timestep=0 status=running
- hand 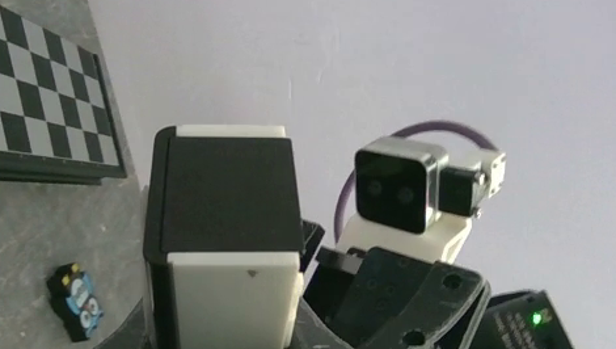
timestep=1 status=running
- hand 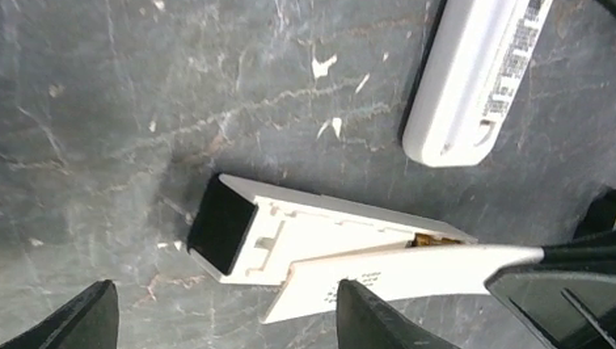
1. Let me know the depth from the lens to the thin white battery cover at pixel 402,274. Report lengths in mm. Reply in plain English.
The depth of the thin white battery cover at pixel 402,274 is 236 millimetres.
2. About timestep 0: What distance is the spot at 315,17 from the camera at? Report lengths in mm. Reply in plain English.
The distance between the lens and the spot at 315,17 is 817 millimetres.
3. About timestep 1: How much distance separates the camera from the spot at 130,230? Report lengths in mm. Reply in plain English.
The depth of the spot at 130,230 is 166 millimetres.
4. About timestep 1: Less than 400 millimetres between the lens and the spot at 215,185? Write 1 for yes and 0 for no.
1
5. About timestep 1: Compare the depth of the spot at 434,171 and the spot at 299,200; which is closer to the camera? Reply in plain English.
Comparing the spot at 434,171 with the spot at 299,200, the nearer to the camera is the spot at 299,200.
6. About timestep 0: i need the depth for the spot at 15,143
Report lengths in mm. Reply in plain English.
The distance between the lens and the spot at 15,143 is 464 millimetres.
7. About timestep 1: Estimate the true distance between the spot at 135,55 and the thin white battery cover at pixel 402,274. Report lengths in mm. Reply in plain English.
Taking depth into account, the spot at 135,55 and the thin white battery cover at pixel 402,274 are 142 millimetres apart.
